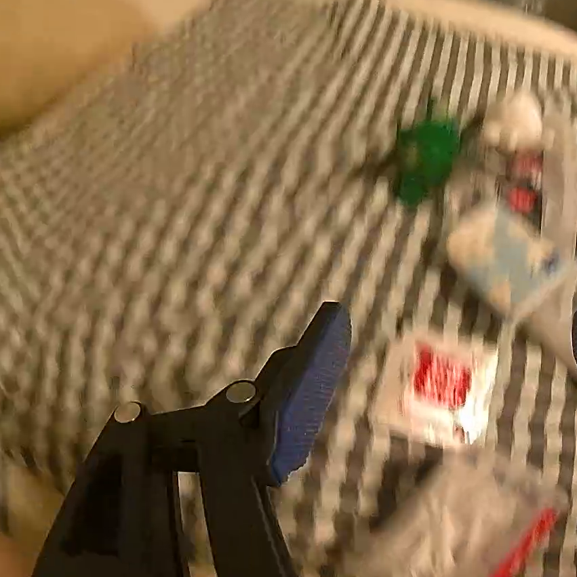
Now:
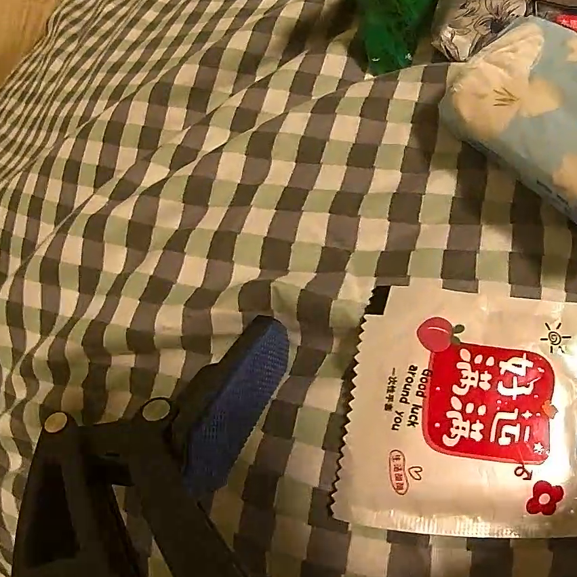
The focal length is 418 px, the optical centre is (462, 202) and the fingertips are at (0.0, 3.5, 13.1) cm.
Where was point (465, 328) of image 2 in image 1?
[436, 349]
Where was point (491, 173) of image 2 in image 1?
[457, 282]
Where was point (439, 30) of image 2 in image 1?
[444, 189]
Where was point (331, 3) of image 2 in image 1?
[381, 151]
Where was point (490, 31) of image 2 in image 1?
[472, 200]
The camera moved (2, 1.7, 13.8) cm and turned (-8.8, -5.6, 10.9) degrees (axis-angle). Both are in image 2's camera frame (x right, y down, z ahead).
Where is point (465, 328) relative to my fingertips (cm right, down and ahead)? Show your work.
In image 1: (436, 349)
Lens distortion: too large to triangulate
Depth ≈ 10.4 cm
Right of the camera = (x − centre x) × depth ÷ focal length = (465 − 462) × 10.4 ÷ 418 = 0.1 cm
Down from the camera = (y − centre y) × depth ÷ focal length = (328 − 202) × 10.4 ÷ 418 = 3.1 cm
Offset = (right, down, depth) − fingertips = (0.1, 3.1, 10.4) − (0.0, 3.5, 13.1) = (0.1, -0.4, -2.7) cm
Between the fingers? yes
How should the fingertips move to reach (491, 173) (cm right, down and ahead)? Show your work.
In image 1: (457, 282)
Lens distortion: small
Without the rotation = (457, 282) rotated by (8.8, 5.6, -10.9) degrees = (507, 213)
Parallax in y = 213 − 173 = 40 px
Pixels from centre = 213 − 202 = 11 px
Depth = (focal length × move down − pixels from centre × move ahead) ÷ parallax = (418 × 1.7 − 11 × 13.8) ÷ 40 = (710.6 − 151.8) ÷ 40 = 558.8 ÷ 40 = 14.0 cm
Right of the camera = (x − centre x) × depth ÷ focal length = (491 − 462) × 14.0 ÷ 418 = 1.0 cm
Down from the camera = (y − centre y) × depth ÷ focal length = (173 − 202) × 14.0 ÷ 418 = -1.0 cm
Offset = (right, down, depth) − fingertips = (1.0, -1.0, 14.0) − (0.0, 3.5, 13.1) = (1.0, -4.5, 0.9) cm
Between the fingers? no
